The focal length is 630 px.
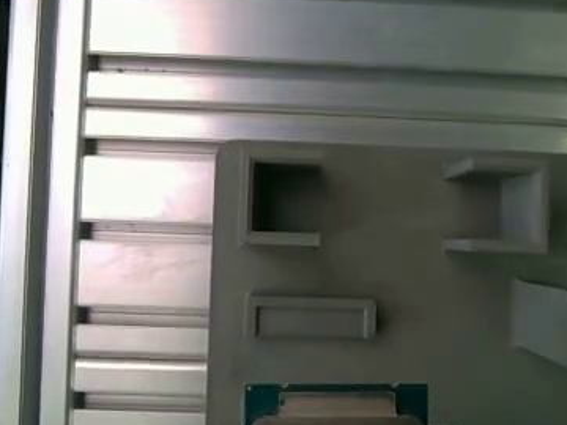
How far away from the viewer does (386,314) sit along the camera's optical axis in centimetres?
29.1

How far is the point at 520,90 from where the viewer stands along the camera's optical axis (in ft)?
0.993

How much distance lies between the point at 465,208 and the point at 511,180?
2.5 cm

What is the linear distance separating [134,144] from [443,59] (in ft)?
0.507

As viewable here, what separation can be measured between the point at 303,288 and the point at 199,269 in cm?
5.0

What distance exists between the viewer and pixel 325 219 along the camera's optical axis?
0.958 feet

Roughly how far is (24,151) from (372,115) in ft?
0.545

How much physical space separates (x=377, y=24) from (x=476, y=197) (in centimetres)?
9.6

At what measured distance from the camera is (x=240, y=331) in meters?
0.289

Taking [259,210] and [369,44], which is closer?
[259,210]

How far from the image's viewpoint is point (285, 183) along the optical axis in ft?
0.960

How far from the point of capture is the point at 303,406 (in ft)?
0.500

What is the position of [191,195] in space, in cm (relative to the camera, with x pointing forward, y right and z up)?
(29.8, -4.3, 0.8)

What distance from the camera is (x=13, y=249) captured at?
0.295 m

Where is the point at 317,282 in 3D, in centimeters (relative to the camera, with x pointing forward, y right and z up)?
(29.1, 1.6, -3.3)

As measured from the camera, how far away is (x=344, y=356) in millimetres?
290

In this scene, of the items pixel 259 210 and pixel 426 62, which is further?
pixel 426 62

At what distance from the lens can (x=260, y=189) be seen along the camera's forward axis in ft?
0.947

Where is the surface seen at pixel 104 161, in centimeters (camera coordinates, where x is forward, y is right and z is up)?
(29.8, -8.5, 2.4)

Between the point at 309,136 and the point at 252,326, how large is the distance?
9.4 centimetres
